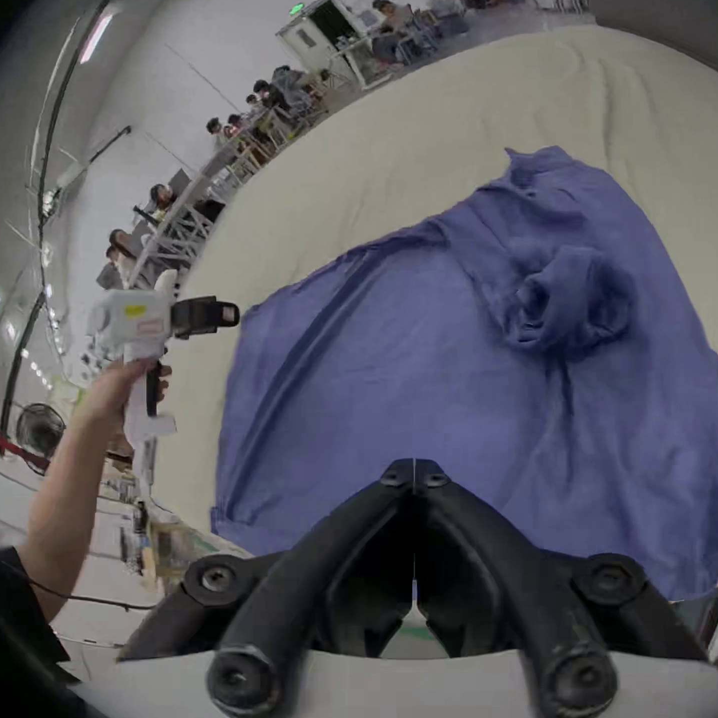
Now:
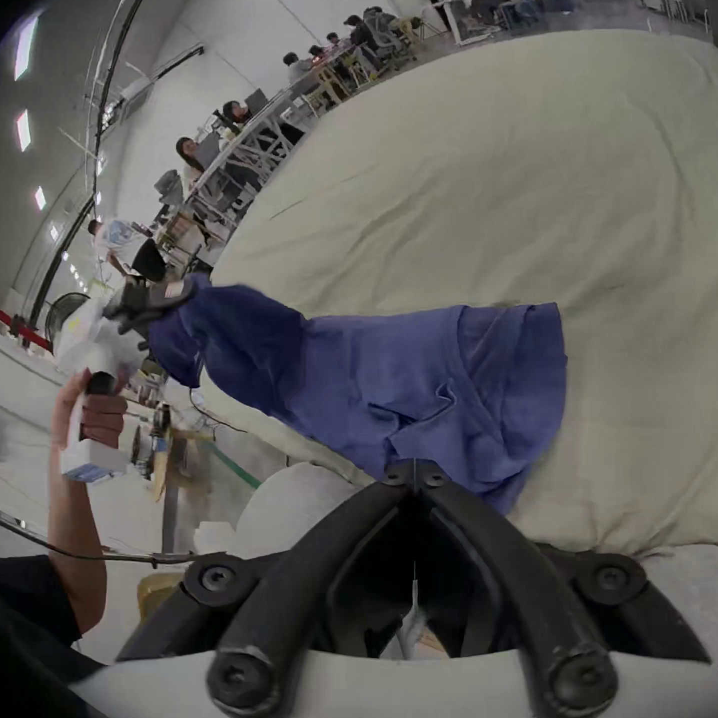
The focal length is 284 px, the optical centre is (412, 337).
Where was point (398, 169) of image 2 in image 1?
[270, 260]
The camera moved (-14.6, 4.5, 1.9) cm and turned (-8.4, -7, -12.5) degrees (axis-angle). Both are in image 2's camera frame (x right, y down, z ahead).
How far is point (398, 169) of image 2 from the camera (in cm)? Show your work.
Match in image 1: (270, 260)
Lens distortion: too large to triangulate
Depth by eye ≈ 48.3 cm
